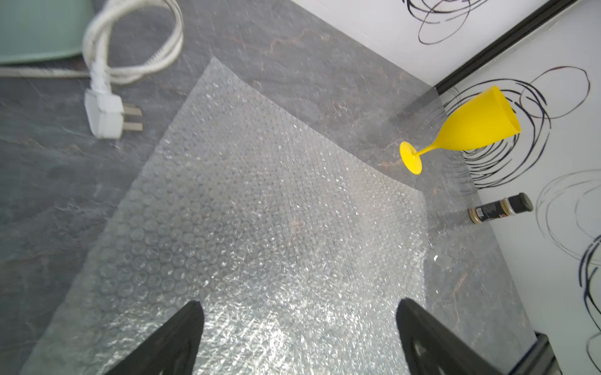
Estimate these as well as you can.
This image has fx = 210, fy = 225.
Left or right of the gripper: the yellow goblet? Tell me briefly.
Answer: Confirmed: right.
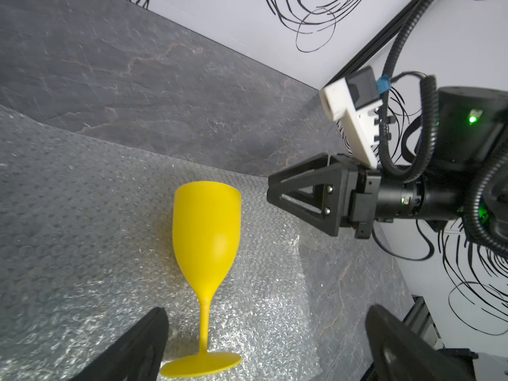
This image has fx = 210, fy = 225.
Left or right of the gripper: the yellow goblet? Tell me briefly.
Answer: Confirmed: left.
